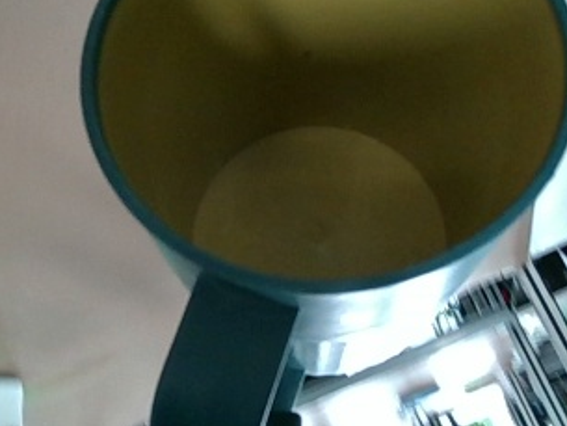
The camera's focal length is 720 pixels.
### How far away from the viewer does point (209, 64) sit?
17.2cm

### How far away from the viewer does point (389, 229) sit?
19.3cm

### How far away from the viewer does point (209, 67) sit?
17.2cm

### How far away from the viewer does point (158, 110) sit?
16.3cm

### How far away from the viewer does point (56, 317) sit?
104.4cm

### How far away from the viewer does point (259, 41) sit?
17.4cm

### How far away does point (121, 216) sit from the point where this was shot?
85.4cm

